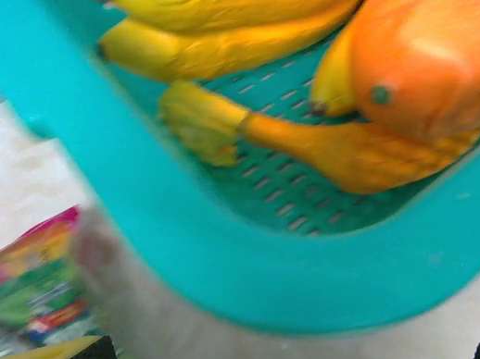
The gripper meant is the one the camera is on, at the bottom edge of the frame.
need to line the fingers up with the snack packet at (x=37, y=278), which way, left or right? left
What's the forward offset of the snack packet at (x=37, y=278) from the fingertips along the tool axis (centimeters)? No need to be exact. about 4 centimeters
